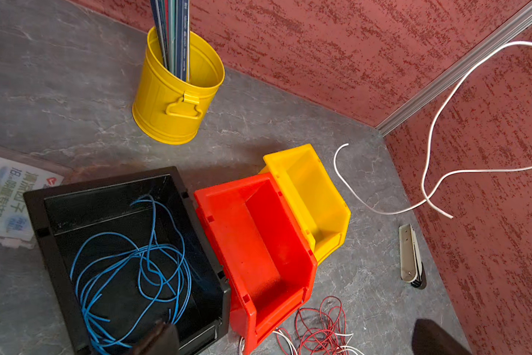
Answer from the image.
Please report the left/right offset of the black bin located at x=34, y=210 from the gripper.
Left: 199 mm.

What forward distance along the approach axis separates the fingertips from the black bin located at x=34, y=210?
Roughly 102 mm.

